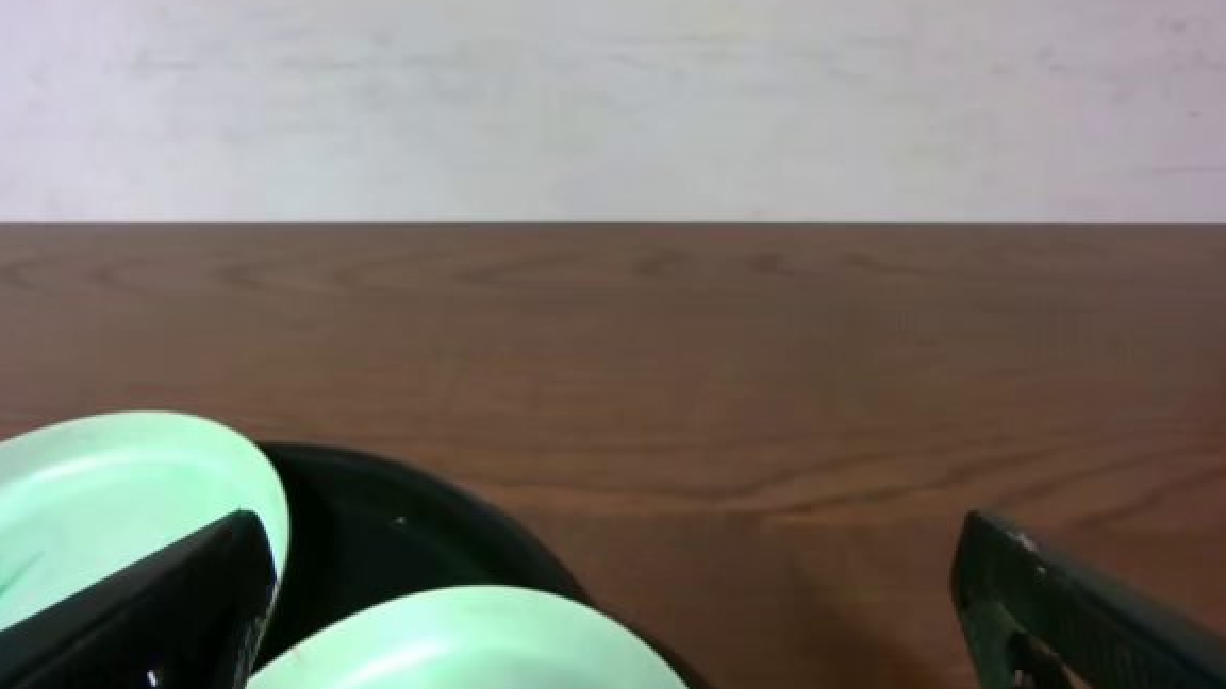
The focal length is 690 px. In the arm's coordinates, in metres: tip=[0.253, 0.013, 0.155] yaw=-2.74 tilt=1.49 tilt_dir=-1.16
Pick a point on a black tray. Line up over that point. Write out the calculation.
Black tray: pixel (418, 513)
Going straight down, the gripper lands: below the image
Gap right in the image ≈ -0.093 m
Gap up in the image ≈ 0.165 m
Image right, in the arm's axes = (cos(yaw), sin(yaw)) = (cos(-2.74), sin(-2.74)) = (-0.920, -0.391)
Image up, in the arm's axes = (-sin(yaw), cos(yaw)) = (0.391, -0.920)
Move = gap right * image right + gap up * image up = -0.093 * (-0.920, -0.391) + 0.165 * (0.391, -0.920) = (0.150, -0.115) m
Target = tip + move = (0.253, 0.013) + (0.150, -0.115) = (0.403, -0.102) m
Length of the move = sqrt(0.150^2 + (-0.115)^2) = 0.189 m
Lined up to begin with (within 0.02 m)? 0.189 >= 0.02, so no
